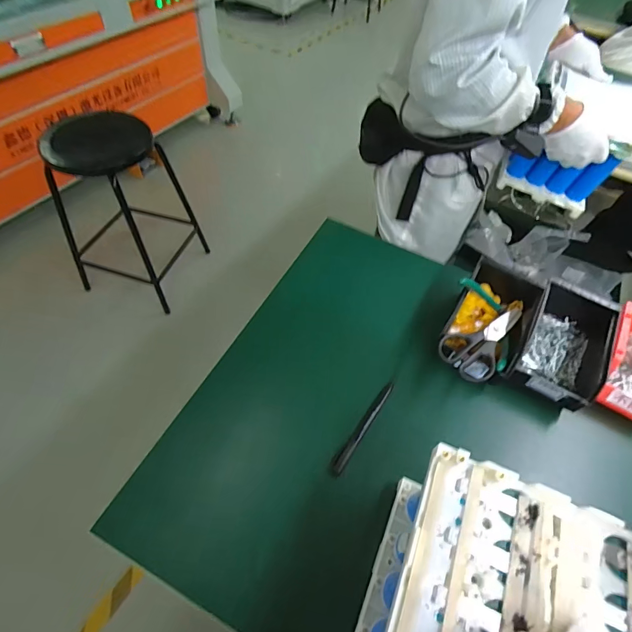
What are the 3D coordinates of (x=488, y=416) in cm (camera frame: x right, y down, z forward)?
(24.6, 14.3, 54.3)

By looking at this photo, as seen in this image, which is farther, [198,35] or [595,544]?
[198,35]

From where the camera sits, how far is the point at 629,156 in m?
0.689

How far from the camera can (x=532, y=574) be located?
11.57 inches

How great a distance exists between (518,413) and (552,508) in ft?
0.789

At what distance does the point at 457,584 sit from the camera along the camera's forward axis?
0.288 meters

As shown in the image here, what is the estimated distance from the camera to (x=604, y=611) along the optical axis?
288 mm

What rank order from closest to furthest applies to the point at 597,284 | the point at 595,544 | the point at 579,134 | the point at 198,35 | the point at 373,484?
the point at 595,544
the point at 373,484
the point at 579,134
the point at 597,284
the point at 198,35

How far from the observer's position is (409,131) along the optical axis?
77.5 cm

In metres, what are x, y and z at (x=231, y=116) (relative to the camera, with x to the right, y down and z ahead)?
(-0.531, -1.260, 2.412)

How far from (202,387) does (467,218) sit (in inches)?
29.38

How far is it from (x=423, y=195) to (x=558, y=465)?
0.577 meters

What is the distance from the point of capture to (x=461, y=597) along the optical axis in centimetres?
28.4

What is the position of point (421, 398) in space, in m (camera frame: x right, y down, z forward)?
(0.149, 0.116, 0.539)

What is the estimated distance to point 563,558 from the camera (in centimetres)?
30.3

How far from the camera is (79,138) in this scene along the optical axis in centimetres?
111.4

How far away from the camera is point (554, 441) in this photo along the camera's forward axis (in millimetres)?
530

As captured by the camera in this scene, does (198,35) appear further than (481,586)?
Yes

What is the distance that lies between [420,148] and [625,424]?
0.605 m

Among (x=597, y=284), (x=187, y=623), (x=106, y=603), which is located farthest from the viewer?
(x=597, y=284)

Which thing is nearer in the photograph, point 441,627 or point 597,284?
point 441,627

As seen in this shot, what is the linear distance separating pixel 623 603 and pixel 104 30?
6.782 ft

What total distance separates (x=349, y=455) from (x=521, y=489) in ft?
0.679
